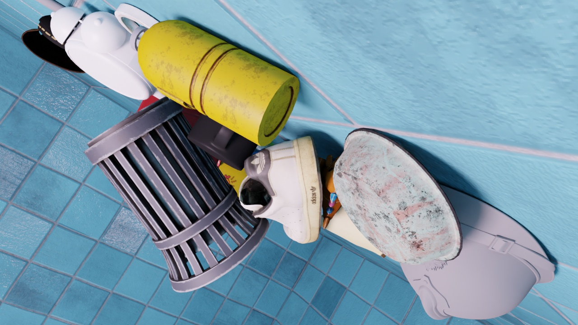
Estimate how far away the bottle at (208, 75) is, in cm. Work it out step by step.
Edges: (140, 40), (289, 117)
Actual size across the line of sight ≈ 15.7 cm
Size in the image = √((289 - 140)² + (117 - 40)²) = 168 px
Focal length ≈ 410 px
Distance from the camera = focal length · actual size / size in the image = 410 · 15.7 / 168 = 38.3 cm
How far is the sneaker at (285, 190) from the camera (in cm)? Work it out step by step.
Edges: (302, 137), (302, 243)
Actual size across the line of sight ≈ 14.4 cm
Size in the image = 243 - 137 = 106 px
Distance from the camera = focal length · actual size / size in the image = 410 · 14.4 / 106 = 55.7 cm
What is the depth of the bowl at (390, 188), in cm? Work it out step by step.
Edges: (347, 135), (456, 257)
Actual size across the line of sight ≈ 16.2 cm
Size in the image = √((456 - 347)² + (257 - 135)²) = 164 px
Distance from the camera = focal length · actual size / size in the image = 410 · 16.2 / 164 = 40.5 cm
